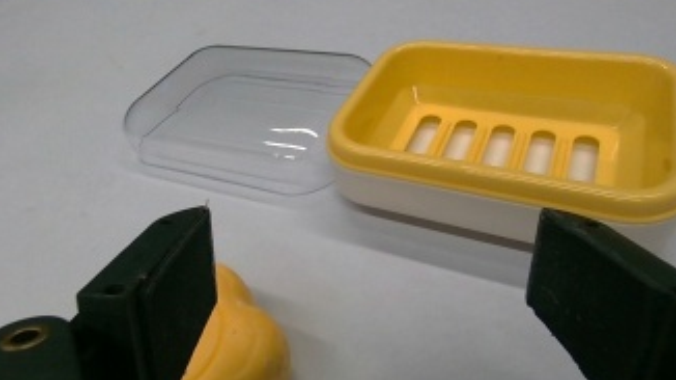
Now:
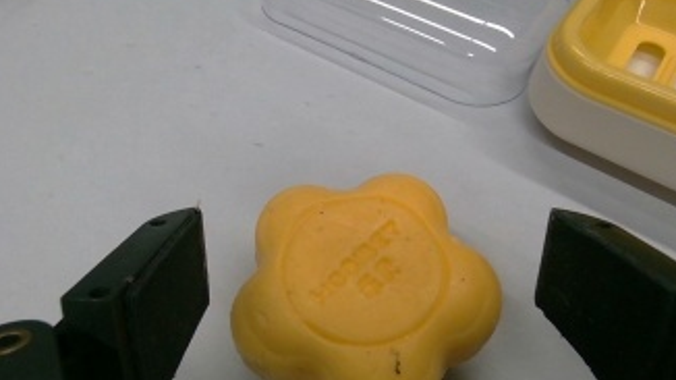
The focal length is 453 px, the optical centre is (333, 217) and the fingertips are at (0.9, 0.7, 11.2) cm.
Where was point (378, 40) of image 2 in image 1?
[223, 160]
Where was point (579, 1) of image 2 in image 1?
[344, 104]
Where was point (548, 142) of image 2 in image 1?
[359, 209]
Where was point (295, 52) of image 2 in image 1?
[159, 186]
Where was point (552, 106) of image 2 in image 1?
[346, 183]
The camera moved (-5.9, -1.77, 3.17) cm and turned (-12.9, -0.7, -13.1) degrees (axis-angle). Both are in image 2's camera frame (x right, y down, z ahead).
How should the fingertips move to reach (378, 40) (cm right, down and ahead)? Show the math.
In image 1: (223, 160)
Lens distortion: small
With the camera's turn undone = (223, 160) rotated by (12.9, 0.7, 13.1) degrees = (251, 28)
Shift in x = 251 - 378 = -127 px
Pixels from centre = 251 - 333 = -82 px
Depth = (focal length × move right - pixels from centre × move ahead) / shift = (453 × (-5.9) - (-82) × 3.17) / (-127) = (-2672.7 - (-259.94)) / (-127) = -2412.76 / (-127) = 19.0 cm
Right of the camera = (x - centre x) × depth / focal length = (378 - 333) × 19.0 / 453 = 1.9 cm
Down from the camera = (y - centre y) × depth / focal length = (40 - 217) × 19.0 / 453 = -7.4 cm
Offset = (right, down, depth) - fingertips = (1.9, -7.4, 19.0) - (0.9, 0.7, 11.2) = (1.0, -8.1, 7.8) cm
Would the fingertips close on that exact spot? no
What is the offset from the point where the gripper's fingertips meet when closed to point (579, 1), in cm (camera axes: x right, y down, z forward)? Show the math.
In image 1: (344, 104)
Lens distortion: small
With the camera's turn undone = (344, 104) rotated by (12.9, 0.7, 13.1) degrees = (391, -5)
Shift in x = 391 - 579 = -188 px
Pixels from centre = 391 - 333 = 58 px
Depth = (focal length × move right - pixels from centre × move ahead) / shift = (453 × (-5.9) - 58 × 3.17) / (-188) = (-2672.7 - 183.86) / (-188) = -2856.56 / (-188) = 15.2 cm
Right of the camera ≈ 8.4 cm
Down from the camera ≈ -7.4 cm
Offset = (right, down, depth) - fingertips = (8.4, -7.4, 15.2) - (0.9, 0.7, 11.2) = (7.5, -8.1, 4.0) cm
Would the fingertips close on that exact spot? no
